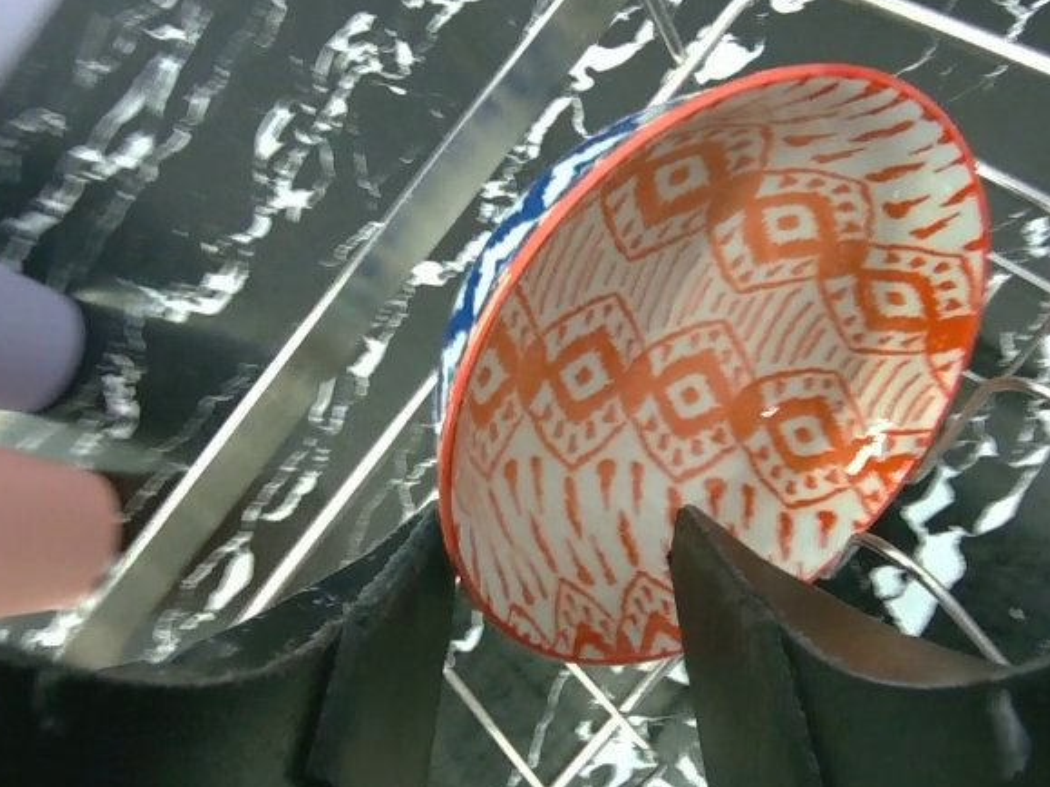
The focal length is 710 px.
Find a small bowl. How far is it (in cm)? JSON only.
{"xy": [722, 349], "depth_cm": 16.8}
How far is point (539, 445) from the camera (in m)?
0.15
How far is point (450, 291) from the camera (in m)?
0.26
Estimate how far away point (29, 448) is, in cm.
33.3
